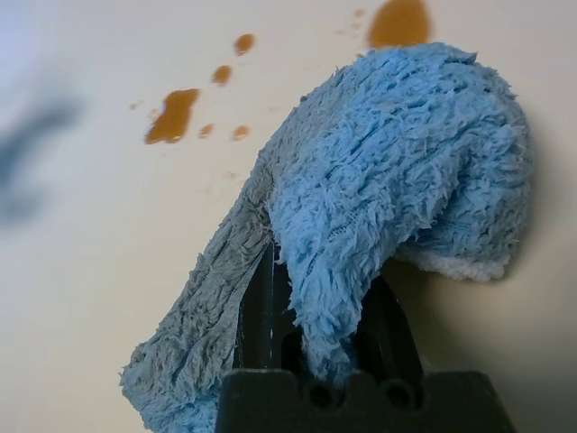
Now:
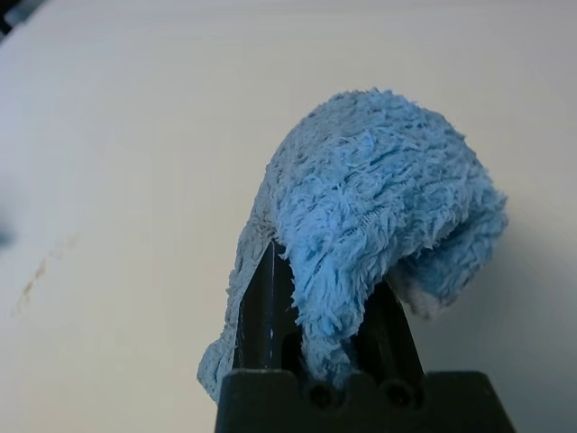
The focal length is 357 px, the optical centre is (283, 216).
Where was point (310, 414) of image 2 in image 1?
on the gripper
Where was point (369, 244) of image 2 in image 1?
moved
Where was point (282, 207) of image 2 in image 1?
moved
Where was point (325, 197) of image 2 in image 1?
moved
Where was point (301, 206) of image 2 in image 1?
moved
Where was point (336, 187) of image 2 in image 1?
moved
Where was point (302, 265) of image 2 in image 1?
moved
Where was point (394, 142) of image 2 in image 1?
moved
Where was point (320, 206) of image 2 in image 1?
moved
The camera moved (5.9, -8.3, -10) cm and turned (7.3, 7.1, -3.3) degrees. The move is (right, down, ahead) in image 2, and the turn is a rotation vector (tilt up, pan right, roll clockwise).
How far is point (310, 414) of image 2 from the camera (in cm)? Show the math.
In image 1: it moves with the camera, so can't triangulate
Estimated depth ~ 5.6 cm
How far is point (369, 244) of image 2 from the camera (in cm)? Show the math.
In image 1: it moved, so can't triangulate
Estimated depth ~ 8.0 cm
